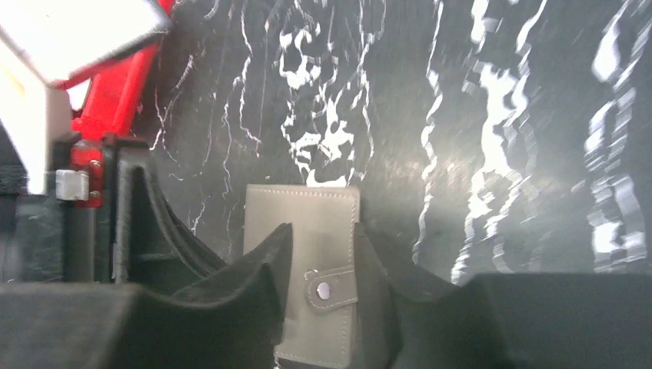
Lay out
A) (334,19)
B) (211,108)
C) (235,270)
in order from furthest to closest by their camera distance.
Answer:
(211,108) > (334,19) > (235,270)

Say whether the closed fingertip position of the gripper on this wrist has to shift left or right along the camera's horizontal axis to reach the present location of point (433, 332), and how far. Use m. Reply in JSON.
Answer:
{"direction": "right", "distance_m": 0.018}

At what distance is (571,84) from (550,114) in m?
0.02

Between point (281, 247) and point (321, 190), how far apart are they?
83mm

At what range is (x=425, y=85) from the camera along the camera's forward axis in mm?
208

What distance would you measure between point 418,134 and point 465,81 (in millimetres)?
42

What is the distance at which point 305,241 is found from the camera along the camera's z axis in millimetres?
199

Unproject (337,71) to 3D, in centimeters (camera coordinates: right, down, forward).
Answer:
(0.7, -7.8, 22.4)

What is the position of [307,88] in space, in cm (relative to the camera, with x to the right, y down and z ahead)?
(-1.3, -6.8, 22.9)

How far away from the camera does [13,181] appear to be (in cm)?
10.3

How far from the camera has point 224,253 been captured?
0.24 metres

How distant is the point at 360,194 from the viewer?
0.702ft

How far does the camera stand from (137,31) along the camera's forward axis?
107 millimetres

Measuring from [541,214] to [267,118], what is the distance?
182mm

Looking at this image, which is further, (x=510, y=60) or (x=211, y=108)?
(x=211, y=108)

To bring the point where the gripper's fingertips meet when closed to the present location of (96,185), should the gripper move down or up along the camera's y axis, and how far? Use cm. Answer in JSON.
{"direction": "up", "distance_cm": 2.0}

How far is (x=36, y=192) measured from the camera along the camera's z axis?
10.3 centimetres

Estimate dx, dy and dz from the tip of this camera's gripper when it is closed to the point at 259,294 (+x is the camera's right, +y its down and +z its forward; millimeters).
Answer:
(-15, 7, -67)

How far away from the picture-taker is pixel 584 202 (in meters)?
0.18

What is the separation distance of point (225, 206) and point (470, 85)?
0.18 m

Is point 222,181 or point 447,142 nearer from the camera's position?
point 447,142

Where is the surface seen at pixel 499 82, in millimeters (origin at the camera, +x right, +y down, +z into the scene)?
(103, -63, 197)

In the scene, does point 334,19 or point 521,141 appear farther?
point 334,19

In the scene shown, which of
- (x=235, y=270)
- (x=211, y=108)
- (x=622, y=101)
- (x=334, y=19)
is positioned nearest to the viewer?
(x=235, y=270)

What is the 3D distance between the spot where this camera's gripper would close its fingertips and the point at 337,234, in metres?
0.04

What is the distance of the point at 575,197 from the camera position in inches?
7.17

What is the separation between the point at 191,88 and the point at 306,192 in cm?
13.2
